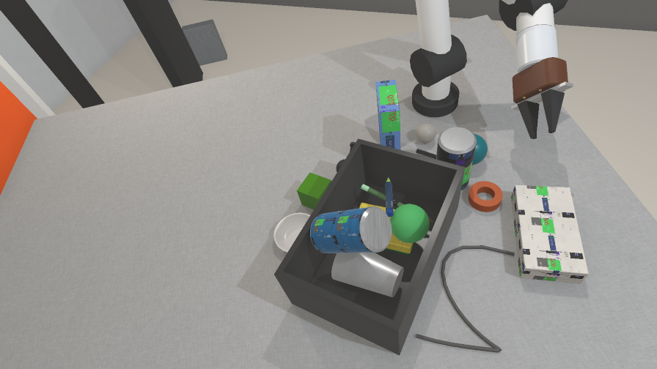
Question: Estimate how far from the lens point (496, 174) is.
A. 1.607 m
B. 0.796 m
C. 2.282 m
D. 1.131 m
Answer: B

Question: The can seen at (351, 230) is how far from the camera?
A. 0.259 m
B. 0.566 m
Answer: B

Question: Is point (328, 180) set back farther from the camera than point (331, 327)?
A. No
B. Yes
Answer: B

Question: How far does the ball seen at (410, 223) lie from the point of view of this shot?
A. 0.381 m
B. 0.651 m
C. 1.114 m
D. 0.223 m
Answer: B

